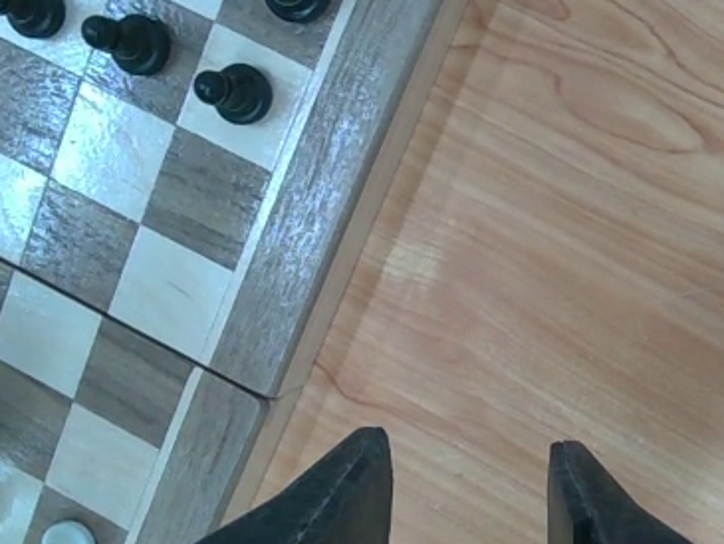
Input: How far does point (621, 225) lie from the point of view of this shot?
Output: It's about 0.235 meters away.
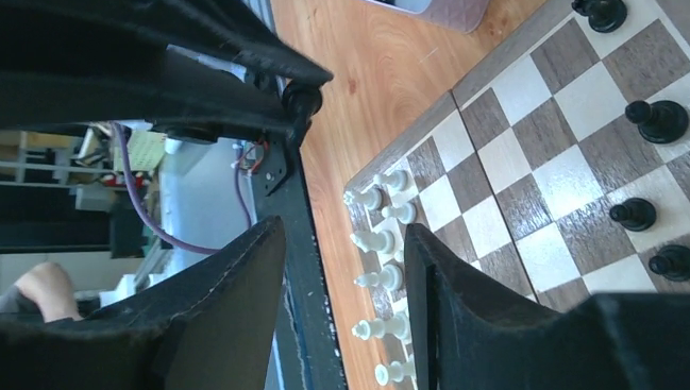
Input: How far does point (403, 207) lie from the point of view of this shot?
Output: It's about 0.331 meters away.
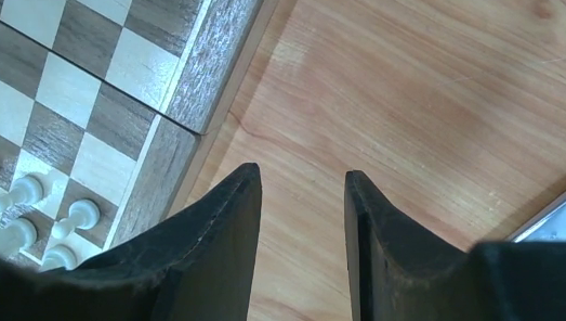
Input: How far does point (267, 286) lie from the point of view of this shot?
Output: It's about 0.273 meters away.
